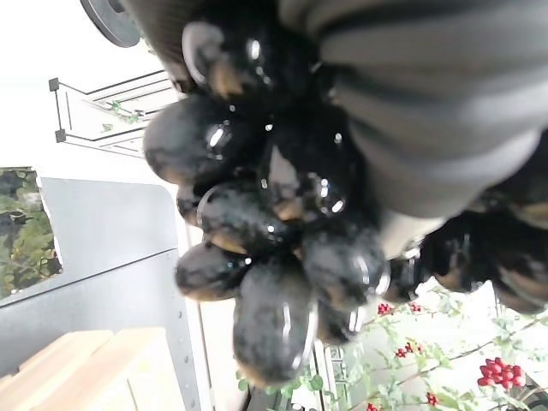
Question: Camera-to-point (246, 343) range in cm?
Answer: 6.9

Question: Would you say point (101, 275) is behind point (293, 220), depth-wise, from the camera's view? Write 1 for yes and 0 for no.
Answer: 1

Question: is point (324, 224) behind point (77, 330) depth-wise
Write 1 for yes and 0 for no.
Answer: 0

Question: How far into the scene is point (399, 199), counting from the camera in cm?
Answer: 6.4

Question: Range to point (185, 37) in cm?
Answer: 6.1

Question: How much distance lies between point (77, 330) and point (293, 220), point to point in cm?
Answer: 40.1

